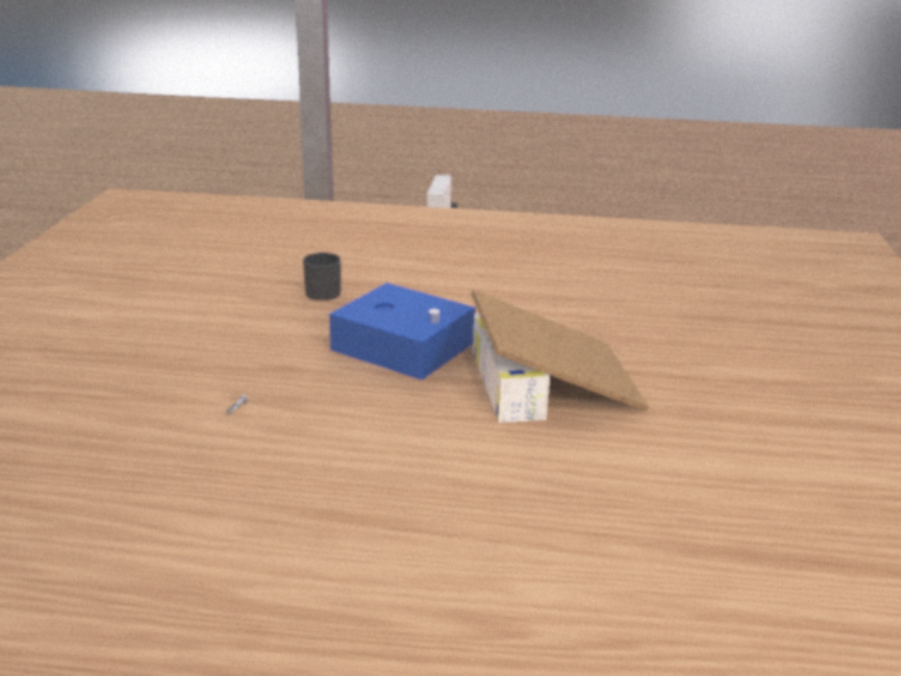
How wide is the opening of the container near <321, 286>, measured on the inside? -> 1.3 inches
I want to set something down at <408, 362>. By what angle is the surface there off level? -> 90°
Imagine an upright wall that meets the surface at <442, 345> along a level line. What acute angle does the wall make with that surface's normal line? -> 90°
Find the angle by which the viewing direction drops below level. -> 26°
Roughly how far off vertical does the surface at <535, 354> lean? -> 66°
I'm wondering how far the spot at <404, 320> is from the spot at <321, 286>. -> 5.4 inches
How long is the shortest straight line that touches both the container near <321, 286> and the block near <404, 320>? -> 2.4 inches
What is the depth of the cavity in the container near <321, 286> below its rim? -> 1.3 inches
